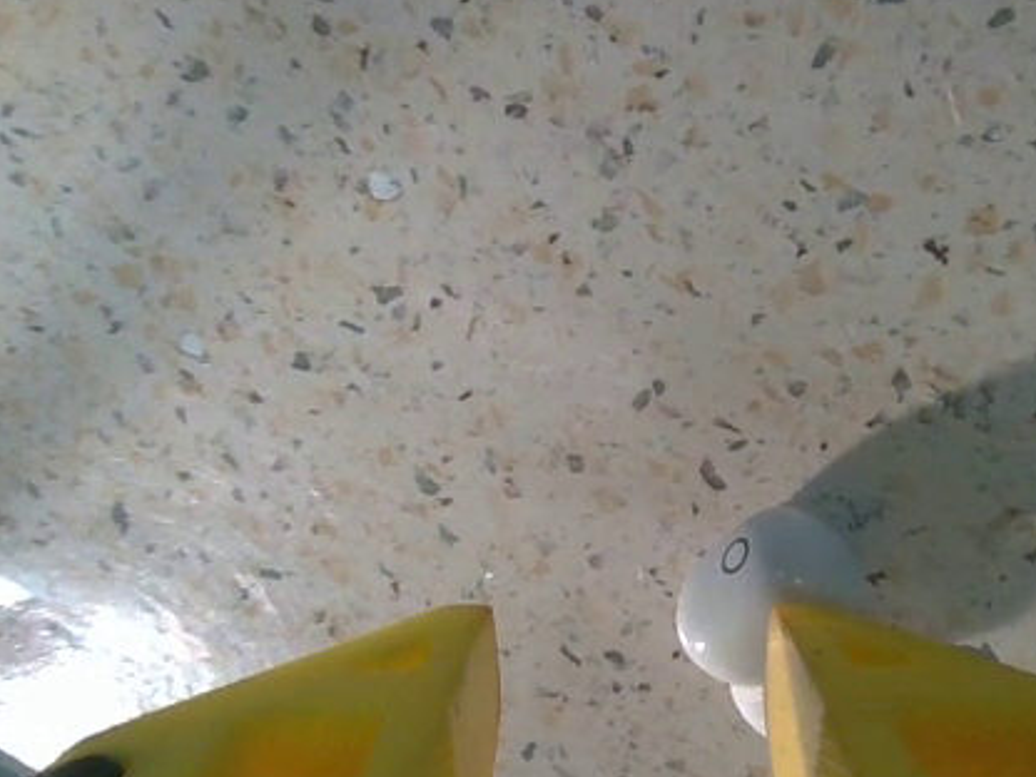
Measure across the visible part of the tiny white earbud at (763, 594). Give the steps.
Physical size ≈ 2.1 cm
Opposite edges: (689, 653), (840, 535)
Apparent size = √((840 − 689)² + (653 − 535)²) = 192 px
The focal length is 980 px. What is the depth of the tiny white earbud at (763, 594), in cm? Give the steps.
Depth = focal length × physical size ÷ apparent size = 980 × 2.1 ÷ 192 = 10.7 cm
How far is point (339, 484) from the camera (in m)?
0.133
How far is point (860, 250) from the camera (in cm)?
9.9
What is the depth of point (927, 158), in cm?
9.4
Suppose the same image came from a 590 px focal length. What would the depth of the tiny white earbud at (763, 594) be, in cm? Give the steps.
Depth = focal length × physical size ÷ apparent size = 590 × 2.1 ÷ 192 = 6.5 cm
